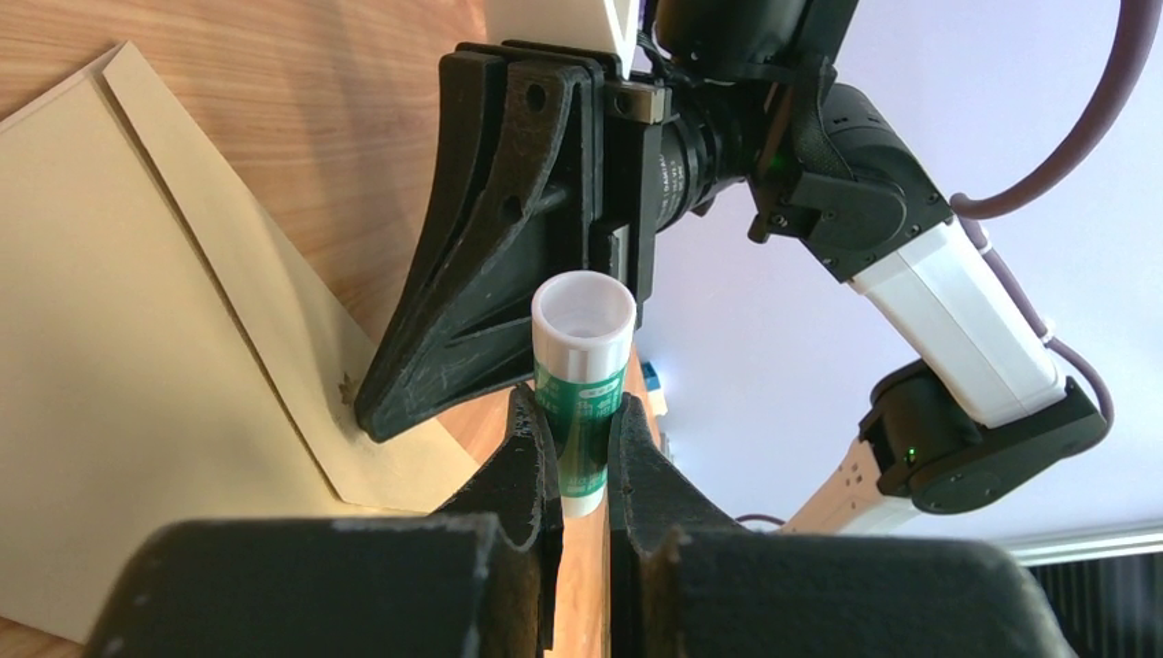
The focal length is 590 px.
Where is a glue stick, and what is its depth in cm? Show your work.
Position in the image: (583, 302)
Endpoints: (536, 393), (621, 393)
Span in the image = 621 - 536 = 85 px
Actual span ≈ 1.7 cm
Distance = focal length × actual span / span in the image = 590 × 1.7 / 85 = 11.8 cm
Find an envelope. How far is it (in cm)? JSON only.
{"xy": [187, 350], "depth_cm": 13.7}
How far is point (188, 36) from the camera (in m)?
0.16
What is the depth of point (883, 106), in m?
0.73
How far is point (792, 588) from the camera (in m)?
0.03
